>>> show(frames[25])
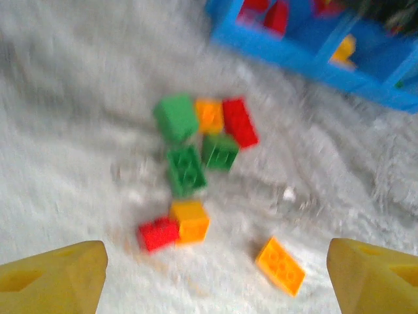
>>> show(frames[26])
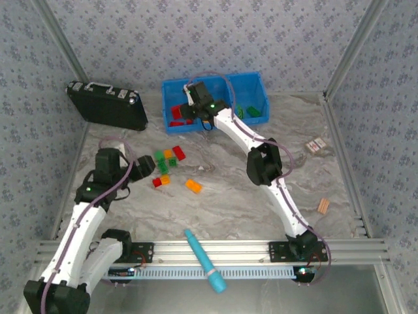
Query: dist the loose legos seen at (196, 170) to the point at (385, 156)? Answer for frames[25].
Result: Between the loose legos seen at (196, 170) and the point at (385, 156), the distance is 40.2 cm.
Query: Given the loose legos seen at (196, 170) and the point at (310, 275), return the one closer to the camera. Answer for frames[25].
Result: Of the loose legos seen at (196, 170) and the point at (310, 275), the lower depth value goes to the loose legos seen at (196, 170).
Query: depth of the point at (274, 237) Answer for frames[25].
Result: The depth at the point at (274, 237) is 28.9 cm.
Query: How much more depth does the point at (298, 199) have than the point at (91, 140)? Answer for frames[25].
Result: The extra depth of the point at (298, 199) over the point at (91, 140) is 10.5 cm.
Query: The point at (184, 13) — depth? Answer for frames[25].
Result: The z-distance from the camera to the point at (184, 13) is 33.4 cm.
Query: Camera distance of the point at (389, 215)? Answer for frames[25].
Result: The point at (389, 215) has a depth from the camera of 44.0 cm.
